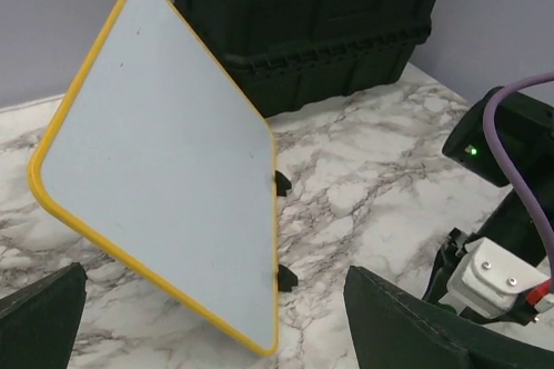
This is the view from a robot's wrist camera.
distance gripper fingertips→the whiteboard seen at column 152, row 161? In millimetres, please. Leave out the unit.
236
